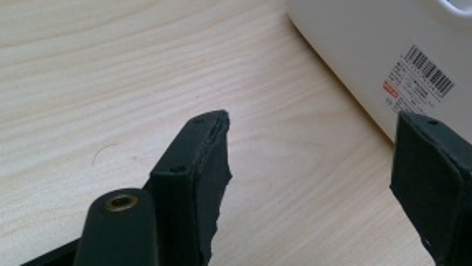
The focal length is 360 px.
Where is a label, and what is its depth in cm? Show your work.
Pixel: (416, 85)
Edge pixels: (394, 68), (435, 106)
Apparent size = √((435 - 394)² + (106 - 68)²) = 56 px
Actual size ≈ 2.5 cm
Distance = focal length × actual size / apparent size = 360 × 2.5 / 56 = 16.1 cm
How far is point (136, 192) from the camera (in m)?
0.072
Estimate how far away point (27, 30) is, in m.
0.196
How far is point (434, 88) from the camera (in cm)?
14.9
